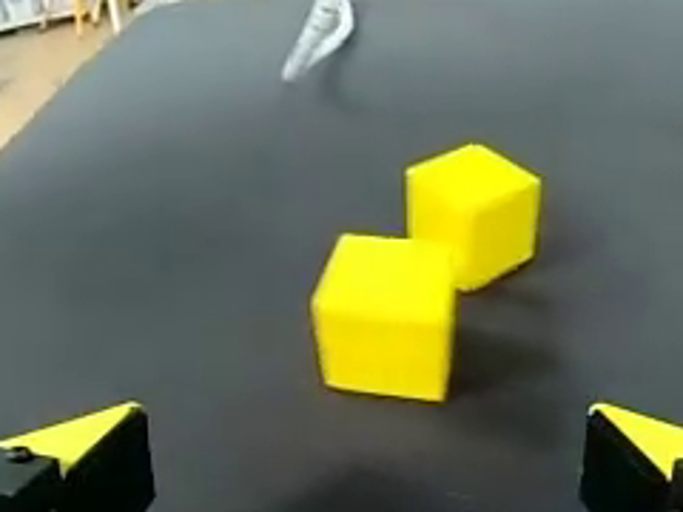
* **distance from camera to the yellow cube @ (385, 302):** 14 centimetres.
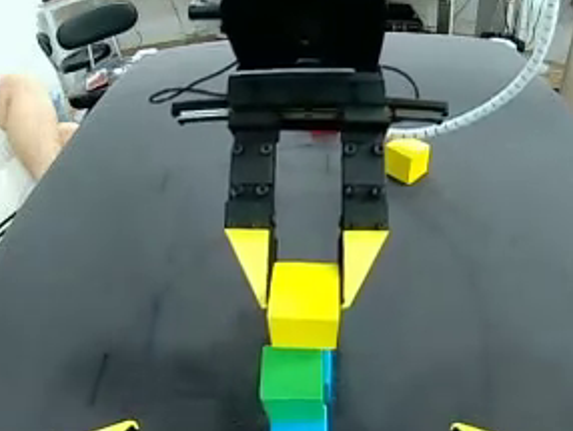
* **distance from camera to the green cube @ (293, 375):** 20 centimetres.
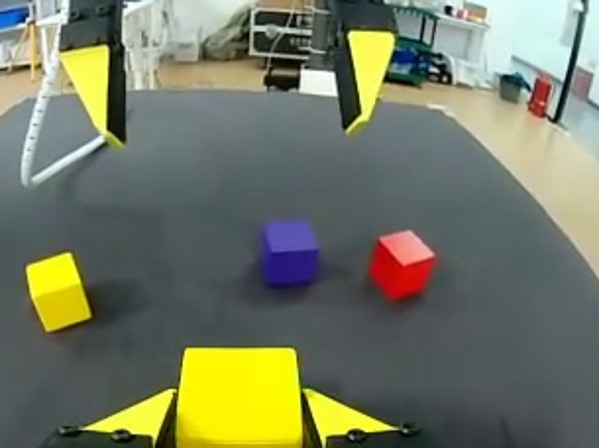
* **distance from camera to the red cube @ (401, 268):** 25 centimetres.
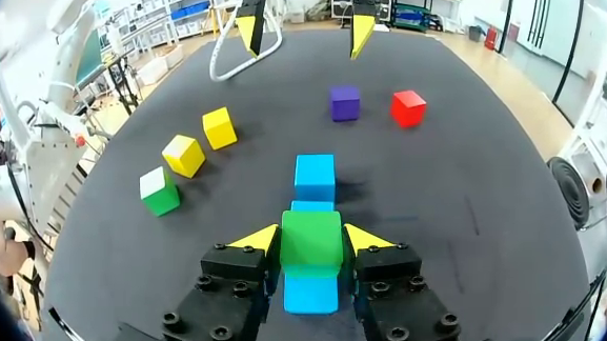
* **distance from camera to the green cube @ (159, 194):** 16 centimetres.
